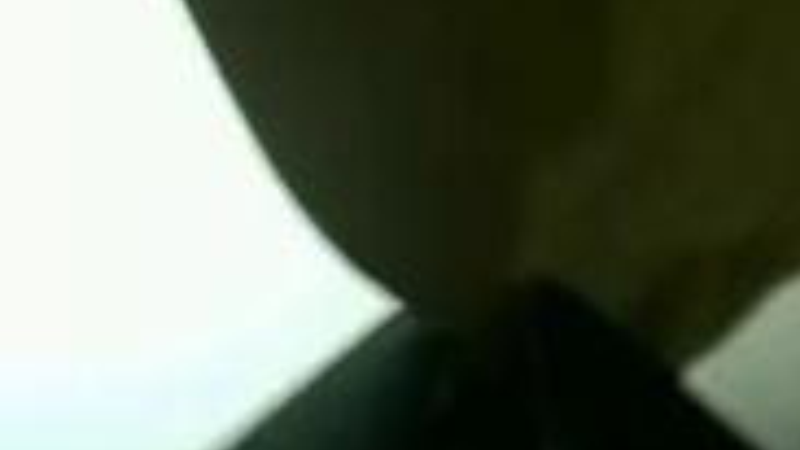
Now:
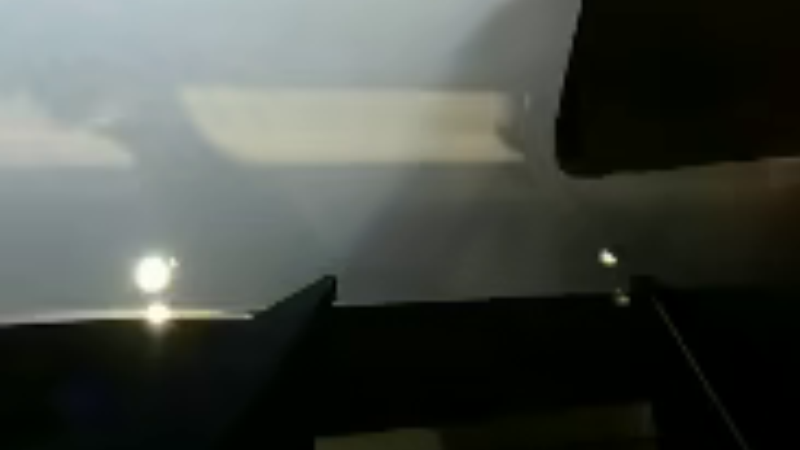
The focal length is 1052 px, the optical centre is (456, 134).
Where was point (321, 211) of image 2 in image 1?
out of view
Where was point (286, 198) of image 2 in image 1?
out of view
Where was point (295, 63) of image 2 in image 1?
out of view
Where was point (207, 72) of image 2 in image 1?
out of view
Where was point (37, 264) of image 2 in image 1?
out of view
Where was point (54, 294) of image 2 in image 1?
out of view
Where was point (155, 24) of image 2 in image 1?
out of view
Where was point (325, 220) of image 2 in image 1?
out of view
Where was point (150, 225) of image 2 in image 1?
out of view
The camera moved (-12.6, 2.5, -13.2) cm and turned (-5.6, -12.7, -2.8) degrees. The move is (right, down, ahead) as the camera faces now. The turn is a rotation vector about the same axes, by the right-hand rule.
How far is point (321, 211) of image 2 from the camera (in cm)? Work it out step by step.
In image 1: out of view, so can't triangulate
Depth by eye ≈ 23.7 cm
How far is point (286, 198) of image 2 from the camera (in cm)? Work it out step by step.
In image 1: out of view, so can't triangulate
Depth by eye ≈ 23.4 cm
